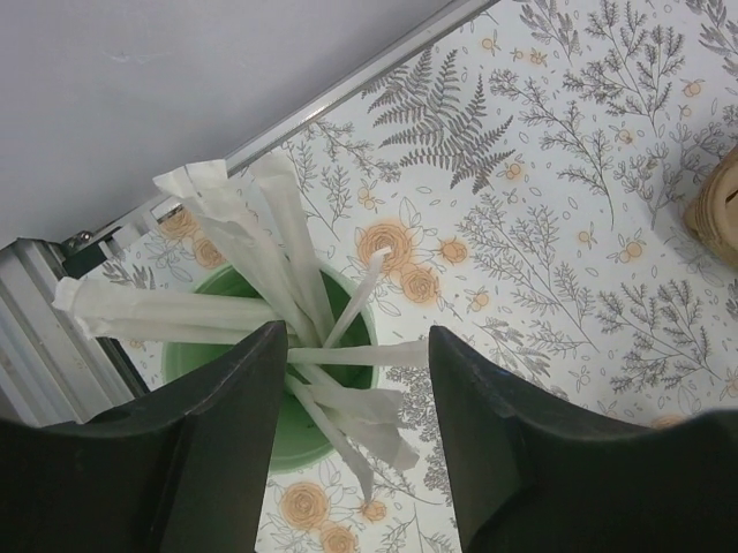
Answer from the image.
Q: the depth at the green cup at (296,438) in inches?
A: 9.7 in
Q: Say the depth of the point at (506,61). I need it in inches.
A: 14.6 in
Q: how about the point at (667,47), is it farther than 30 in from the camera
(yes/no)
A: No
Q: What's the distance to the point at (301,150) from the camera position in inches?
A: 14.6 in
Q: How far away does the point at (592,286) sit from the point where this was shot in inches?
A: 14.4 in
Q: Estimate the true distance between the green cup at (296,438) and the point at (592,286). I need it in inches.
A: 10.5 in
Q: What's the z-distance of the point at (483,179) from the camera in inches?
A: 14.5 in
